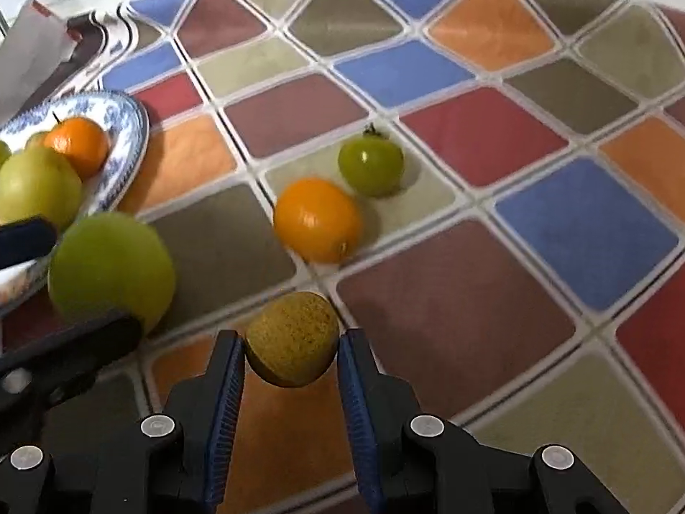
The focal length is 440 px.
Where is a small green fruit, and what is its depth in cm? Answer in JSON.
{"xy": [369, 161], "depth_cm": 17.8}
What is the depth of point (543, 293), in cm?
14.5
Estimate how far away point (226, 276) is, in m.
0.181
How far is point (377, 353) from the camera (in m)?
0.145
